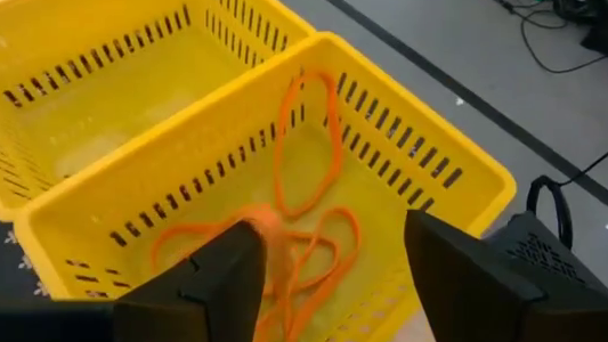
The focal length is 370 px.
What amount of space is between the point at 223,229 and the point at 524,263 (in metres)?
0.14

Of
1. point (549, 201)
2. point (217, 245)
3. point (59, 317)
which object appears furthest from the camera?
point (549, 201)

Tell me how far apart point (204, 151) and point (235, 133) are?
17 mm

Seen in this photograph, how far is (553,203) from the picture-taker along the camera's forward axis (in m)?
1.32

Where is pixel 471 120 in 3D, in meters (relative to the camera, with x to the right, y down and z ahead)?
(0.699, -0.213, 1.538)

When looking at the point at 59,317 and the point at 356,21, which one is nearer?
the point at 59,317

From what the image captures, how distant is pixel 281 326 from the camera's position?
0.17 m

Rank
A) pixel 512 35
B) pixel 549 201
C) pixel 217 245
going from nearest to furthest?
pixel 217 245, pixel 549 201, pixel 512 35

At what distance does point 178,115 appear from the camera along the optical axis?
0.15m

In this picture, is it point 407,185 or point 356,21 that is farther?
point 356,21

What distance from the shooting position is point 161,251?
17.6 centimetres

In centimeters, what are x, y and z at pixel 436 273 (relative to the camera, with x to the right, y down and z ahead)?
(3.1, 2.4, 8.7)

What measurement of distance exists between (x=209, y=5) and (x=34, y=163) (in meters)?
0.14

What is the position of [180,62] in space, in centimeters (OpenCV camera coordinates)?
(-8.0, -7.1, 23.5)

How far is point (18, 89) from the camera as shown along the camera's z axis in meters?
0.20

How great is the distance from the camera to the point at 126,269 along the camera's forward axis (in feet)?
0.55

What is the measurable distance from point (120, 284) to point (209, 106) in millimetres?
84

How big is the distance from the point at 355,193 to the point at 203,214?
0.08m

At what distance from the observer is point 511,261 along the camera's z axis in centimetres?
7.3

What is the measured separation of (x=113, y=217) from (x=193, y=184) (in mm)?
39

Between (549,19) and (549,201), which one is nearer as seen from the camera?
(549,201)

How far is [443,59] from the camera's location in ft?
5.59

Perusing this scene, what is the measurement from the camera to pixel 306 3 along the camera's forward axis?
182.4 centimetres
